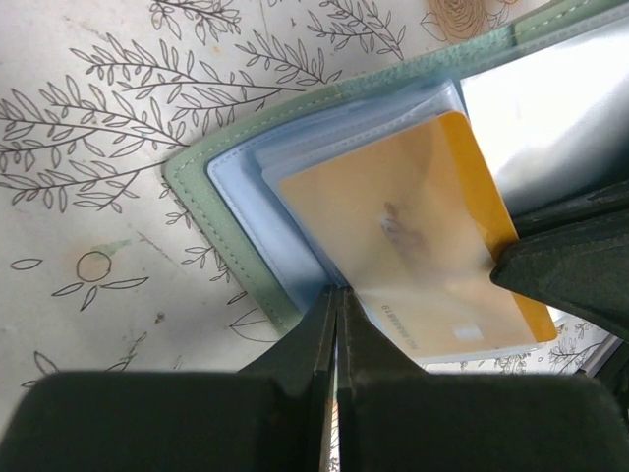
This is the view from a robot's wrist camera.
please estimate depth for the orange card located at (407, 226)
(A) 5 centimeters (B) 4 centimeters (C) 8 centimeters (D) 11 centimeters
Answer: (D) 11 centimeters
Work out how far the surface at (536, 184) is from the camera's viewpoint.
(A) 11 centimeters (B) 18 centimeters (C) 7 centimeters
Answer: (A) 11 centimeters
Tell me if the surface at (8, 406) is nearer to the camera than 16 centimeters.
(A) Yes (B) No
Answer: (A) Yes
Need depth of the surface at (617, 64) from the camera.
(A) 22 centimeters (B) 9 centimeters (C) 14 centimeters (D) 6 centimeters
Answer: (B) 9 centimeters
